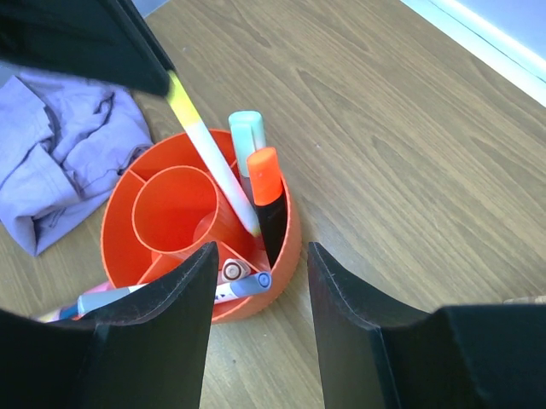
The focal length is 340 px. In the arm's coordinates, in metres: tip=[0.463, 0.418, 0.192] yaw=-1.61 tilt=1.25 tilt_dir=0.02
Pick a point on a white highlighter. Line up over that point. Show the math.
White highlighter: pixel (213, 166)
Going straight down, the gripper lands at: (304, 294)
Offset right in the image: about -0.040 m
Offset up in the image: about 0.065 m
Image right, in the arm's axes = (cos(yaw), sin(yaw)) = (cos(-1.61), sin(-1.61)) = (-0.039, -0.999)
Image up, in the arm's axes = (-sin(yaw), cos(yaw)) = (0.999, -0.039)
Move = offset right * image right + offset up * image up = -0.040 * (-0.039, -0.999) + 0.065 * (0.999, -0.039) = (0.066, 0.037) m
Target = tip + move = (0.463, 0.418) + (0.066, 0.037) = (0.529, 0.455) m
Distance to move = sqrt(0.066^2 + 0.037^2) = 0.076 m
Lined up before moving (within 0.02 m)? 0.076 >= 0.02, so no
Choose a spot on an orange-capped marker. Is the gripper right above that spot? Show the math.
Orange-capped marker: pixel (264, 175)
Going straight down, the gripper lands at: (304, 294)
Offset right in the image: about -0.009 m
Offset up in the image: about 0.063 m
Image right, in the arm's axes = (cos(yaw), sin(yaw)) = (cos(-1.61), sin(-1.61)) = (-0.039, -0.999)
Image up, in the arm's axes = (-sin(yaw), cos(yaw)) = (0.999, -0.039)
Move = offset right * image right + offset up * image up = -0.009 * (-0.039, -0.999) + 0.063 * (0.999, -0.039) = (0.063, 0.007) m
Target = tip + move = (0.463, 0.418) + (0.063, 0.007) = (0.526, 0.425) m
Distance to move = sqrt(0.063^2 + 0.007^2) = 0.063 m
Lined up (within 0.02 m)? 0.063 >= 0.02, so no
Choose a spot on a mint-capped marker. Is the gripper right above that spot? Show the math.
Mint-capped marker: pixel (247, 136)
Going straight down, the gripper lands at: (304, 294)
Offset right in the image: about -0.020 m
Offset up in the image: about 0.089 m
Image right, in the arm's axes = (cos(yaw), sin(yaw)) = (cos(-1.61), sin(-1.61)) = (-0.039, -0.999)
Image up, in the arm's axes = (-sin(yaw), cos(yaw)) = (0.999, -0.039)
Move = offset right * image right + offset up * image up = -0.020 * (-0.039, -0.999) + 0.089 * (0.999, -0.039) = (0.090, 0.017) m
Target = tip + move = (0.463, 0.418) + (0.090, 0.017) = (0.553, 0.435) m
Distance to move = sqrt(0.090^2 + 0.017^2) = 0.092 m
Lined up (within 0.02 m)? 0.092 >= 0.02, so no
